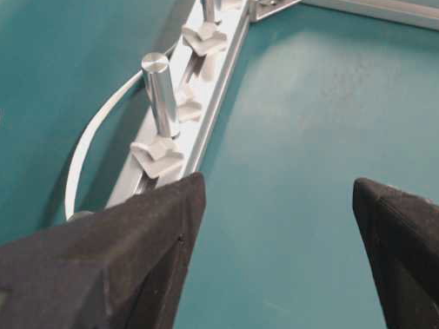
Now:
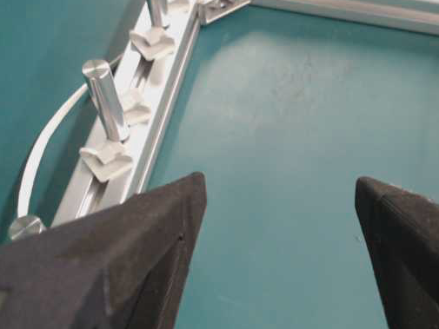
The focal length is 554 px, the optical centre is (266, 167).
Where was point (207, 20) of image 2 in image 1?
[257, 17]
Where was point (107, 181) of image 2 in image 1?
[157, 178]
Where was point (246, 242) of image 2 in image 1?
[293, 246]
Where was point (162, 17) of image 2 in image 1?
[215, 13]
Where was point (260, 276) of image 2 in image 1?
[307, 281]
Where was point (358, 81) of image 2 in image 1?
[410, 85]
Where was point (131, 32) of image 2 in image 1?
[184, 26]
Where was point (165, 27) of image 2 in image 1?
[217, 22]
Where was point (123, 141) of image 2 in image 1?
[173, 138]
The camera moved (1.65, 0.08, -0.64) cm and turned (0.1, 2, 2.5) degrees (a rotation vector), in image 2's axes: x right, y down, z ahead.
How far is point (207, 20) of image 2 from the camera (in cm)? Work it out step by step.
Same point in image 1: (257, 17)
Lens distortion: small
Corrected for the turn = (257, 17) rotated by (-0.1, -2, -2.5) degrees = (231, 19)
Disparity in x = 231 - 207 = 24 px
Pixels from centre = 231 - 266 = -35 px
Depth = (focal length · move right - pixels from centre · move ahead) / disparity = (554 · 1.65 - (-35) · (-0.64)) / 24 = (914.1 - 22.4) / 24 = 891.7 / 24 = 37.2 cm
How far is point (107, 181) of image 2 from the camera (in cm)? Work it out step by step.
Same point in image 1: (157, 178)
Lens distortion: small
Corrected for the turn = (157, 178) rotated by (-0.1, -2, -2.5) degrees = (137, 184)
Disparity in x = 137 - 107 = 30 px
Pixels from centre = 137 - 266 = -129 px
Depth = (focal length · move right - pixels from centre · move ahead) / disparity = (554 · 1.65 - (-129) · (-0.64)) / 30 = (914.1 - 82.56) / 30 = 831.54 / 30 = 27.7 cm
